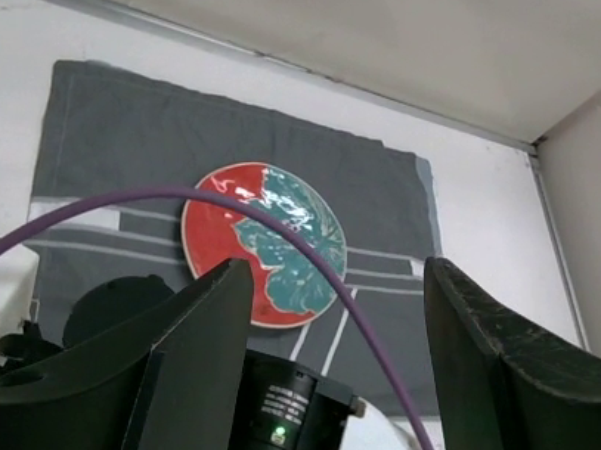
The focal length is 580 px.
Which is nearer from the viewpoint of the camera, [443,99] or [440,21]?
[440,21]

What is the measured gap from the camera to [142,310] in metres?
0.306

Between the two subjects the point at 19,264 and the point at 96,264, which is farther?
the point at 96,264

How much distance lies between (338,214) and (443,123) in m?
0.338

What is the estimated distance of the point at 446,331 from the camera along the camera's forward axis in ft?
0.362

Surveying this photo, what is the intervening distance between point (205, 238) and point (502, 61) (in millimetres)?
582

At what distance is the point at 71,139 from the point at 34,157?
44 mm

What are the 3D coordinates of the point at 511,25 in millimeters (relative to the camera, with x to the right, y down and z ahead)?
(325, -307, 851)

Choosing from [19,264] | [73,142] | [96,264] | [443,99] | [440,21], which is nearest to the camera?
[19,264]

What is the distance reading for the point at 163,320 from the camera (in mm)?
103

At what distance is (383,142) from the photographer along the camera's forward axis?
0.909 metres

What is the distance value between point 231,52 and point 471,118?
47.7 cm

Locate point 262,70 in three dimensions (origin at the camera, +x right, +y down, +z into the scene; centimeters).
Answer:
(-5.5, -22.8, 85.3)

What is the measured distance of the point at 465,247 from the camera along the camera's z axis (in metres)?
0.894

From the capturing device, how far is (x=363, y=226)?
805mm

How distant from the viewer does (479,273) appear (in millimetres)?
879

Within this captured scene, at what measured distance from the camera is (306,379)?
352mm

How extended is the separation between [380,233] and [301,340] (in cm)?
20.7

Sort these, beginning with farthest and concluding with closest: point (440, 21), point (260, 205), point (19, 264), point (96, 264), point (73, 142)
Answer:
point (440, 21), point (260, 205), point (73, 142), point (96, 264), point (19, 264)

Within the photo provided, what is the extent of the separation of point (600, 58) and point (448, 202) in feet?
1.207

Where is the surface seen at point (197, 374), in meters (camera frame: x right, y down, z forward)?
(-0.018, 0.026, 0.103)

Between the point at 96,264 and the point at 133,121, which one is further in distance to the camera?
the point at 133,121

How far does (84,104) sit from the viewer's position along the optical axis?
2.264 feet
